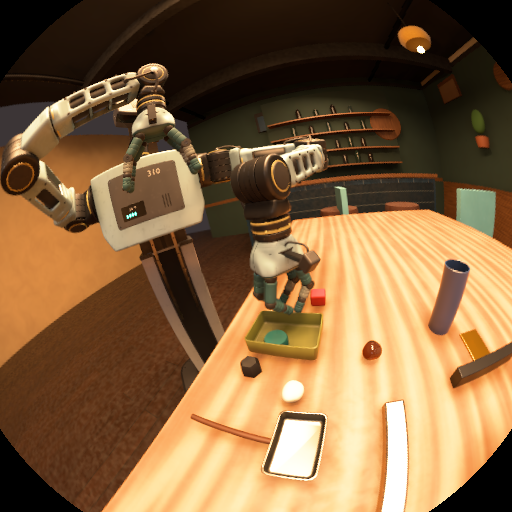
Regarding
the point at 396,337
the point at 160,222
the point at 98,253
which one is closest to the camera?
the point at 396,337

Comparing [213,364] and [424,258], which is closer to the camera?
[213,364]

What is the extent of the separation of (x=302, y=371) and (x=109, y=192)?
58.9 cm

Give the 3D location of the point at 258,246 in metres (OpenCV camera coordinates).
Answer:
(0.004, -0.014, 0.271)

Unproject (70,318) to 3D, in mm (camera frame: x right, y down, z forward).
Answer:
(-3330, 1122, 2011)

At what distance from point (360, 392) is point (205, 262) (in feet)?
10.877

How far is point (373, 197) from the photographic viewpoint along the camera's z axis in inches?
84.77

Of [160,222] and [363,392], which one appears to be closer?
[363,392]

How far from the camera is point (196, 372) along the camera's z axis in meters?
0.816

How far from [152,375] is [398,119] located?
5.822 metres

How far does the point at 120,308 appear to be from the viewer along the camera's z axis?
85.03 inches

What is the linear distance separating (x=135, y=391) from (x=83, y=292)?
3.439 meters

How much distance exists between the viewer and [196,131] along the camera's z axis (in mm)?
4183

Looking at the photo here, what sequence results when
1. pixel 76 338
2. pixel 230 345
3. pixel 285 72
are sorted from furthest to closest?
1. pixel 285 72
2. pixel 76 338
3. pixel 230 345

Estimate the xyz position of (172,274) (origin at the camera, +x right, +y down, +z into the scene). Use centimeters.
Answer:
(-31.6, 7.0, 65.5)

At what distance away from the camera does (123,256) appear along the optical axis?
3912 mm

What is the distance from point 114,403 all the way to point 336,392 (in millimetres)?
1530

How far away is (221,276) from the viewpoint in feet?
8.455

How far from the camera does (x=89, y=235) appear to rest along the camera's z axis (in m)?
3.003

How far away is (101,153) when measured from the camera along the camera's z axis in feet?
10.014

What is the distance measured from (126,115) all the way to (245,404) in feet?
2.248

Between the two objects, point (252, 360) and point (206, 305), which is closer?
point (252, 360)

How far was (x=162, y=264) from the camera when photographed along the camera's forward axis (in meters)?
0.630
